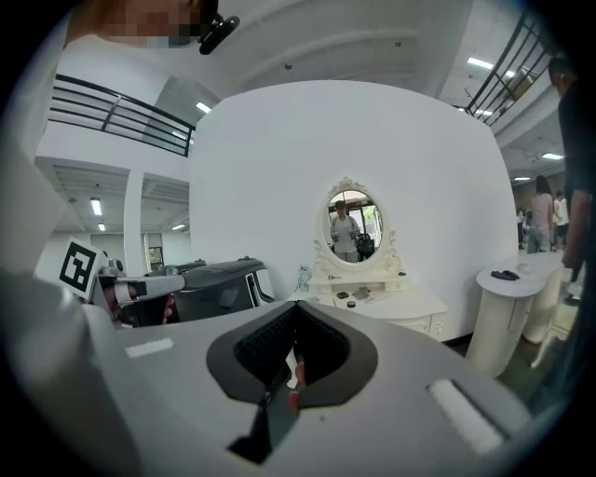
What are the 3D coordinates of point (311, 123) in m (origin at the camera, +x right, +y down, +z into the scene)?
(0.125, -1.068, 1.153)

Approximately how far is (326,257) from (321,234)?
0.194 m

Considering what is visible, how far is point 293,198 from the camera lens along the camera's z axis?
1.250 meters

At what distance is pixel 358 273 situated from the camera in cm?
102.5

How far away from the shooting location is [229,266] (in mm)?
871

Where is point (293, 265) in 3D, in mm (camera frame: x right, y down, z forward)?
(-43, 292, 1267)

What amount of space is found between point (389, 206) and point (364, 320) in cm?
110.1

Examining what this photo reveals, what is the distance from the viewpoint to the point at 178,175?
1818 mm

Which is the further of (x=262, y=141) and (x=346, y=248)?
(x=262, y=141)

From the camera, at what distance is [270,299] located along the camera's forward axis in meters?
1.075

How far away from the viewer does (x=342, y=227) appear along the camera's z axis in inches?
43.90

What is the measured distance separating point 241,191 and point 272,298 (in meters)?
1.172

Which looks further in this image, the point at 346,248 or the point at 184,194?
the point at 184,194

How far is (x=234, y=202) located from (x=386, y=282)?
65.98 inches

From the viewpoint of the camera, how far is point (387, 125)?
35.61 inches

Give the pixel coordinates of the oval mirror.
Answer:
(354, 224)

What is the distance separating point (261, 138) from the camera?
137.7 centimetres

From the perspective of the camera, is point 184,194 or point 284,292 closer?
point 284,292
